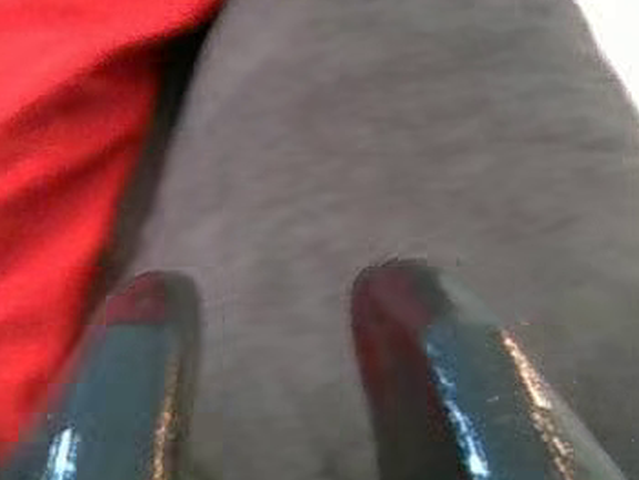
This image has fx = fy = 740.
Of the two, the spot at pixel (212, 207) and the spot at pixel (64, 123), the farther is the spot at pixel (64, 123).
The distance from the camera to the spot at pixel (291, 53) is 43.0 centimetres.
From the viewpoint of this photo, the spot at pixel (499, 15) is 42.4 centimetres away.
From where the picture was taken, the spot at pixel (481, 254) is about 28.9 centimetres away.
